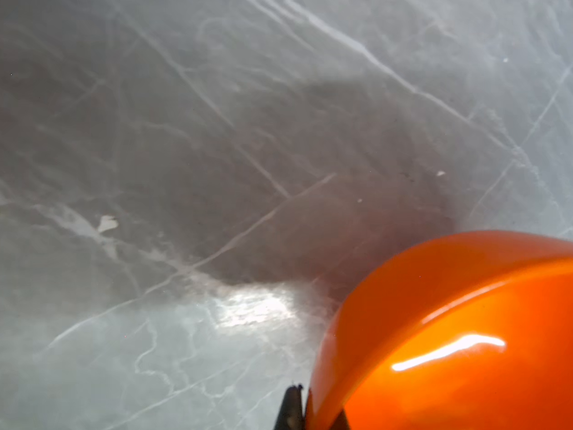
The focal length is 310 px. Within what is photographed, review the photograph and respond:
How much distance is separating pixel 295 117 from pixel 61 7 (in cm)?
8.2

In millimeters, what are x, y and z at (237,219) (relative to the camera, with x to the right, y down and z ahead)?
(-19, 2, 127)

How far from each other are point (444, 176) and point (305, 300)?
0.260 ft

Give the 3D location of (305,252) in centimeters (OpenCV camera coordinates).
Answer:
(0.9, 1.5, 13.1)

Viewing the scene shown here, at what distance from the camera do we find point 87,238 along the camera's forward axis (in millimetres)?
127

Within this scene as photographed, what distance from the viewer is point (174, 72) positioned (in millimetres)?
115

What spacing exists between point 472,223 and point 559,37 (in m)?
0.076

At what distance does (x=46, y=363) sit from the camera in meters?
0.138

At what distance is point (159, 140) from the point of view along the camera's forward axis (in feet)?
0.393

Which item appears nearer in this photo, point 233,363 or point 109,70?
point 109,70

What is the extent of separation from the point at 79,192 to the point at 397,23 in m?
0.132

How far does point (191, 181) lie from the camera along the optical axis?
12.3 centimetres

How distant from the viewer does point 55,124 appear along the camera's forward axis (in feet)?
0.386

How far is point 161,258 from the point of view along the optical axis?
0.425 feet

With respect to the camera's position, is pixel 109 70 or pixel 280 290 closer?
pixel 109 70

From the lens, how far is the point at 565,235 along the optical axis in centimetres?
13.4
